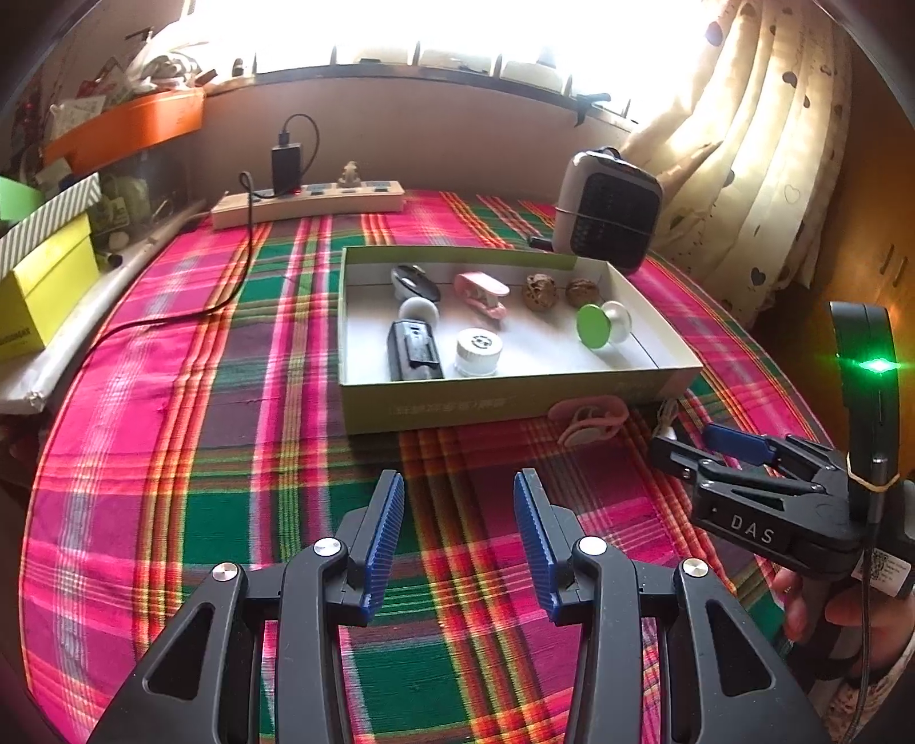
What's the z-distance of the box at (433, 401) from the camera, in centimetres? 16.2 cm
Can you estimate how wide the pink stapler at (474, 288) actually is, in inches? 1.1 in
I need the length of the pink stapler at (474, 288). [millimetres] 43 mm
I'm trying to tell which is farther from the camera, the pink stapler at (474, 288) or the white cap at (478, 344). the pink stapler
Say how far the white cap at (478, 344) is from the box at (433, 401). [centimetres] 5.4 cm
